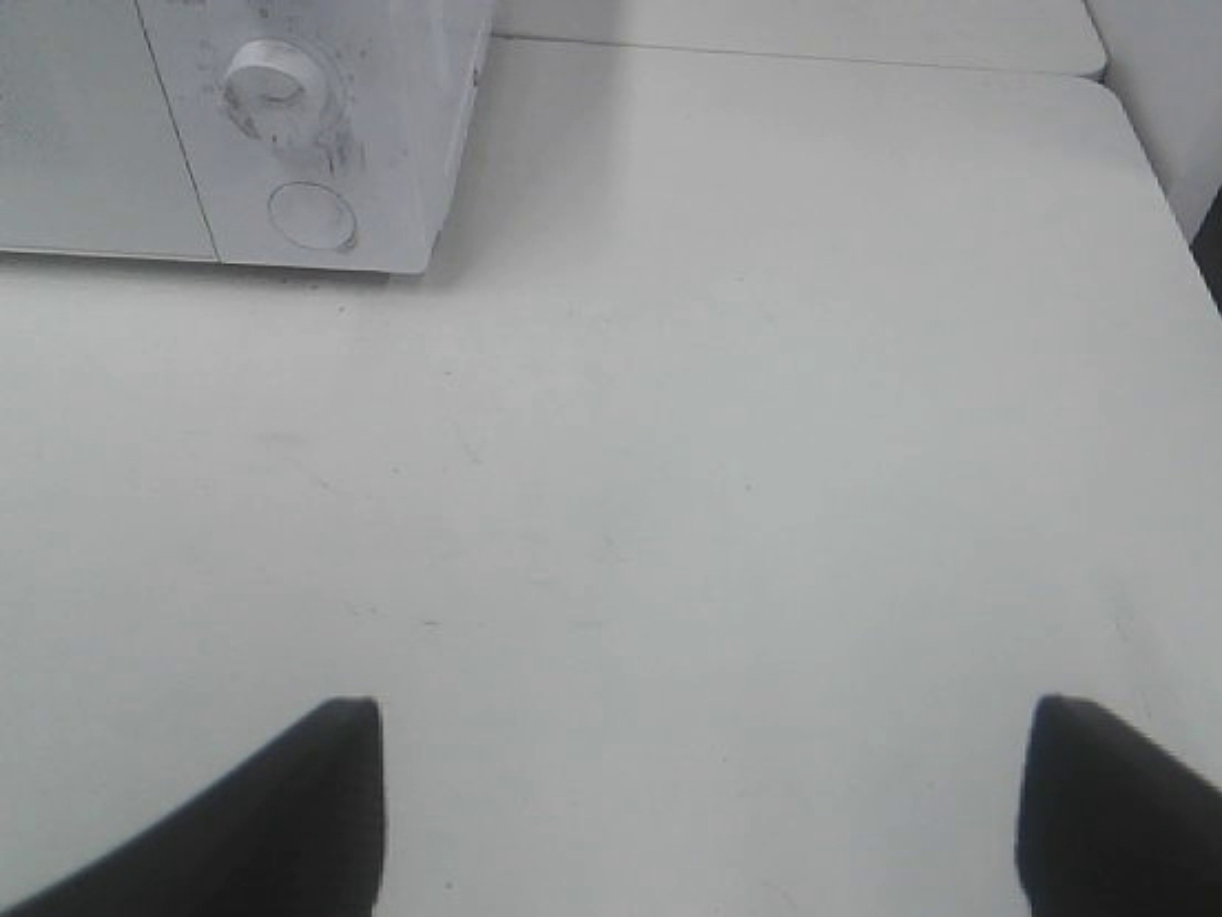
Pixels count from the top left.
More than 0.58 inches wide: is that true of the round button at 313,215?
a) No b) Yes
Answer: b
